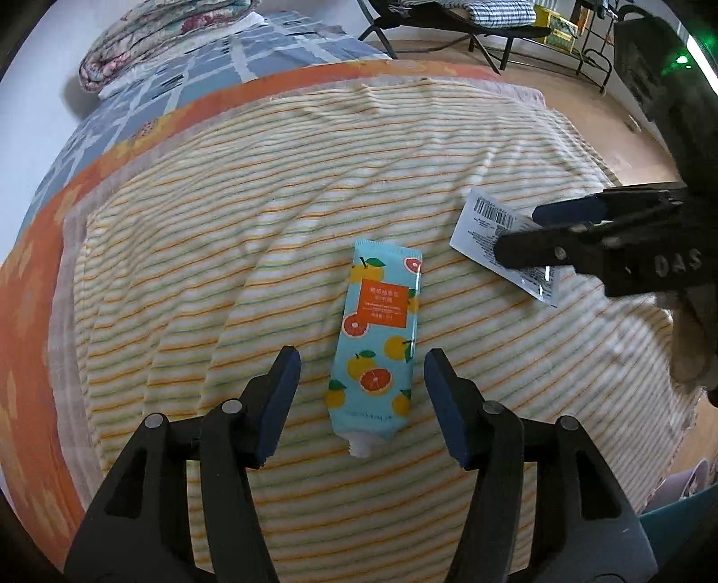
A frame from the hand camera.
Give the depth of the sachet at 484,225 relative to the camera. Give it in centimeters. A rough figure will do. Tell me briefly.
Relative to the camera, the sachet at 484,225 sits at a depth of 16 centimeters.
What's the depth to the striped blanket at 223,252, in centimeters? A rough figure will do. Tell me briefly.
The range from the camera to the striped blanket at 223,252 is 15 centimeters.
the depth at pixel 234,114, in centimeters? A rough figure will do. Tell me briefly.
The camera is separated from pixel 234,114 by 20 centimeters.
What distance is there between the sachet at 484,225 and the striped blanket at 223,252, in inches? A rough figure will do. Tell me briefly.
The distance of the sachet at 484,225 from the striped blanket at 223,252 is about 6 inches.
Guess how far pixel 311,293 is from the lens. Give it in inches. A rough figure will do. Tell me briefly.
The estimated depth of pixel 311,293 from the camera is 5 inches.
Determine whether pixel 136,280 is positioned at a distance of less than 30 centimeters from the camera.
Yep
